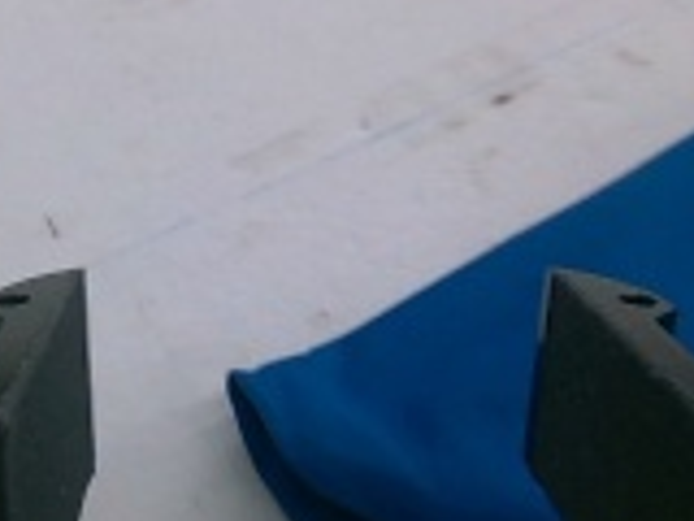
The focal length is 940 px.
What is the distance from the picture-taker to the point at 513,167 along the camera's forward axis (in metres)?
0.191

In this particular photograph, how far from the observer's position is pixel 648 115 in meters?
0.203

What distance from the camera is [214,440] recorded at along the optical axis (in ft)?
0.486

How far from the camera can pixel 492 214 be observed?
7.21 inches

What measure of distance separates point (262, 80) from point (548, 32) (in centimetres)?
6.5

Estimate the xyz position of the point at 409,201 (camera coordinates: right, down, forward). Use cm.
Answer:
(1.1, -1.1, 18.3)

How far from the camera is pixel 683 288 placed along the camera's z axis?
0.171 meters

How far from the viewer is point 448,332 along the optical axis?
0.163 meters

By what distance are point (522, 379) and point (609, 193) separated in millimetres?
49

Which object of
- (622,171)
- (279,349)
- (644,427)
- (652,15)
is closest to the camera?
(644,427)

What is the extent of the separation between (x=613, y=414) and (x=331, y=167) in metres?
0.103

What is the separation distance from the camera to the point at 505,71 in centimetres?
20.7

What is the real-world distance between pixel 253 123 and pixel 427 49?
0.044 meters

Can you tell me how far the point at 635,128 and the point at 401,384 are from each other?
3.20 inches

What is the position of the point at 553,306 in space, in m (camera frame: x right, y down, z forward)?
(0.023, 0.005, 0.111)

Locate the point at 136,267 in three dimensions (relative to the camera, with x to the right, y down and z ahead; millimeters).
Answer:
(-38, 1, 167)

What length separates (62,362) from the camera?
0.094 metres

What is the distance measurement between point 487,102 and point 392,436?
3.28 inches

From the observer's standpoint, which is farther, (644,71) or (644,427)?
(644,71)

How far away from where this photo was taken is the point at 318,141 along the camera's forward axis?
0.625 feet

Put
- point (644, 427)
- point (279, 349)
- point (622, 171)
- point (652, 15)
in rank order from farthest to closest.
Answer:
point (652, 15) > point (622, 171) > point (279, 349) > point (644, 427)

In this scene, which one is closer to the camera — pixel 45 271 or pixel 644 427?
pixel 644 427
